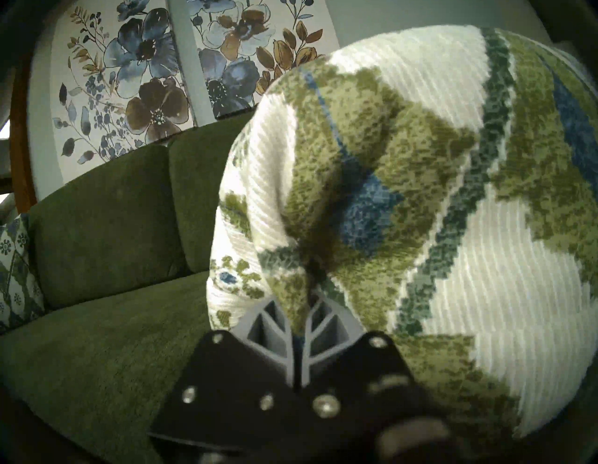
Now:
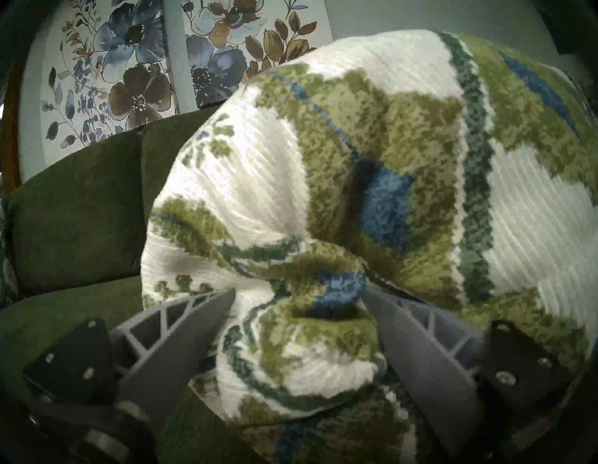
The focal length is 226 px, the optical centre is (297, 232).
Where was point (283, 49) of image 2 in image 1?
[293, 57]
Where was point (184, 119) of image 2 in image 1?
[209, 129]
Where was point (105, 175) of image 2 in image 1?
[136, 186]
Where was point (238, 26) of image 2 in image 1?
[248, 38]
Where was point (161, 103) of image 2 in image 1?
[179, 116]
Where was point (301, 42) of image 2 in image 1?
[309, 50]
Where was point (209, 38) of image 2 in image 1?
[221, 51]
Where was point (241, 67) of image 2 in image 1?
[254, 78]
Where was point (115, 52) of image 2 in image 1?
[129, 68]
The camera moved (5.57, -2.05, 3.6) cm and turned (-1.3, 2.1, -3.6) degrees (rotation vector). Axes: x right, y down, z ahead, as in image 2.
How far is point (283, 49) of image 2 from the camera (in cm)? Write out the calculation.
Same point in image 1: (293, 57)
Lens distortion: too large to triangulate
Estimated depth ≈ 84.5 cm
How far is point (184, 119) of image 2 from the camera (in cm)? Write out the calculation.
Same point in image 1: (209, 129)
Lens distortion: too large to triangulate
Estimated depth ≈ 60.8 cm
